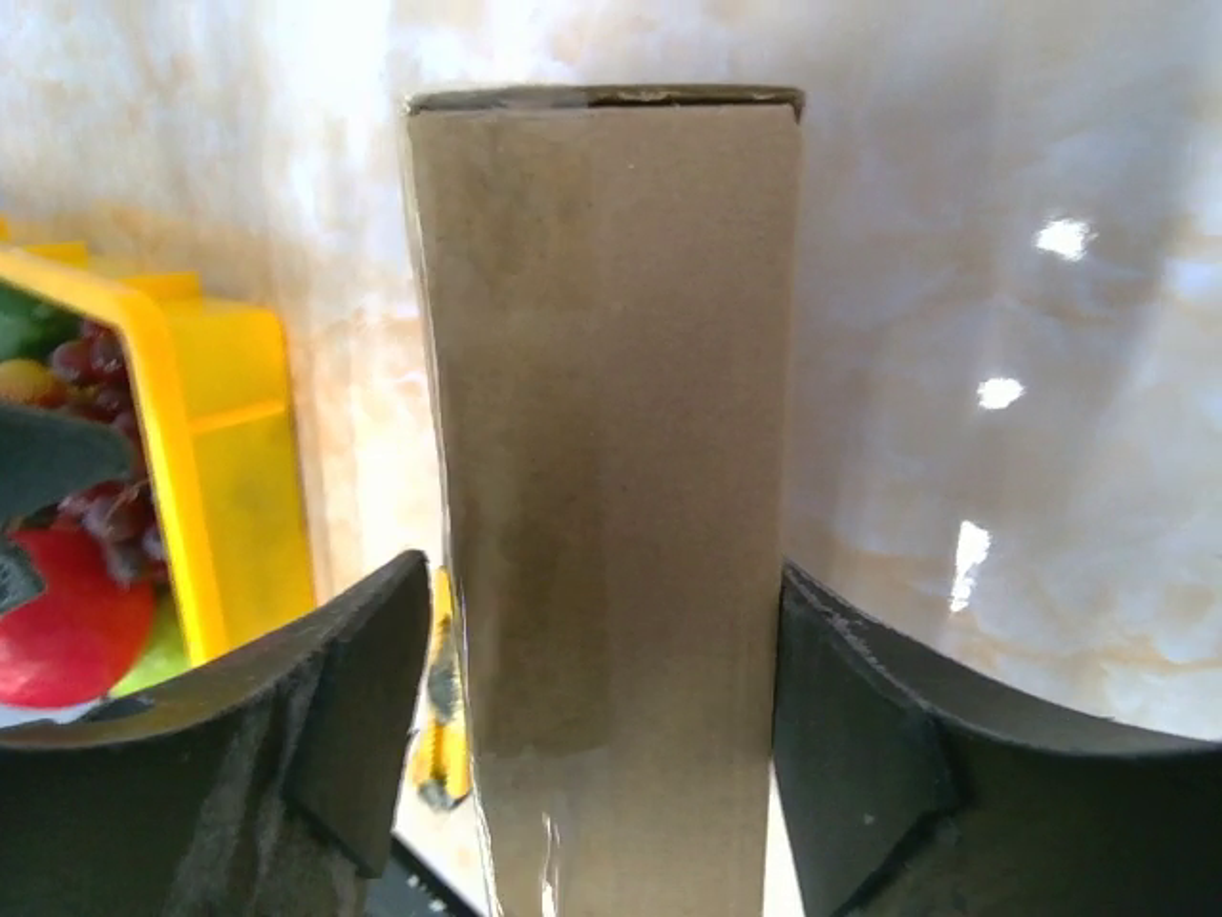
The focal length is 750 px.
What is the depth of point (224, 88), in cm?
29.1
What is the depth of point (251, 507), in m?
0.32
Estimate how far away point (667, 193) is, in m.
0.10
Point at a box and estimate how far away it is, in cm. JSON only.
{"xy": [604, 228], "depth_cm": 9.6}
